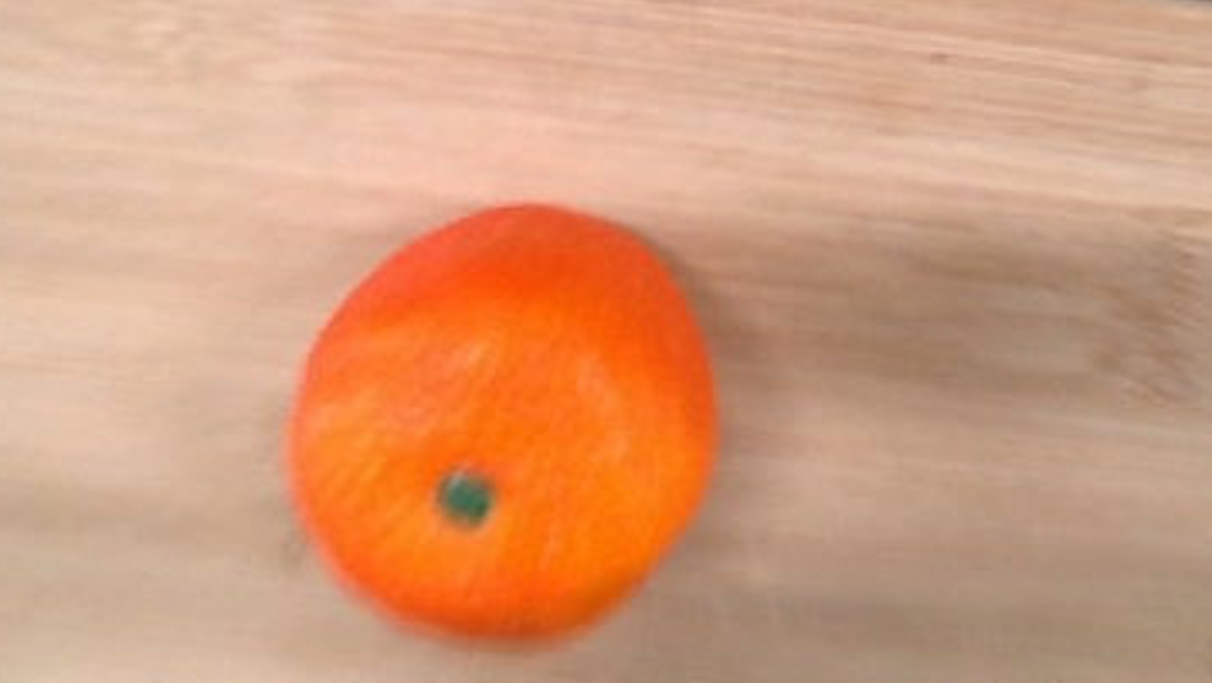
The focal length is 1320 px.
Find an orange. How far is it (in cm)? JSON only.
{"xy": [500, 440], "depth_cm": 18.8}
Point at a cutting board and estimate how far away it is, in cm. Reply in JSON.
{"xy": [1088, 287], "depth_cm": 23.7}
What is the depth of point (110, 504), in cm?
25.6
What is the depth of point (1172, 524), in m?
0.250
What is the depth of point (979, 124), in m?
0.229
